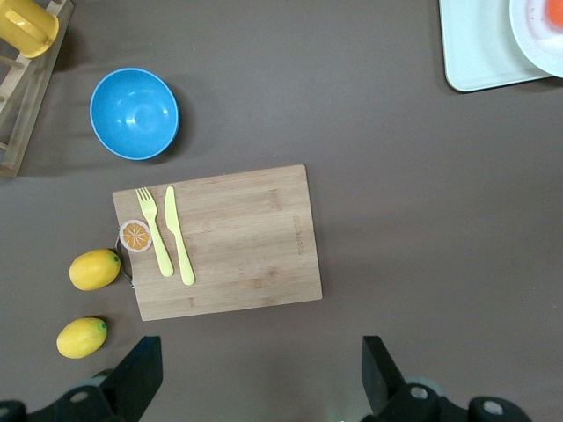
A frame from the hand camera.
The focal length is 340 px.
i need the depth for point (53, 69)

54.8 centimetres

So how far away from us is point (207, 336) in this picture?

62.8 centimetres

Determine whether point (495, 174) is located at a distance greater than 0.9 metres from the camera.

no

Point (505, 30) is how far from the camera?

52.9 centimetres

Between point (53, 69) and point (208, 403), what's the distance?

65.2 centimetres

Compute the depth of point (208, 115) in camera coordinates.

56.2 centimetres

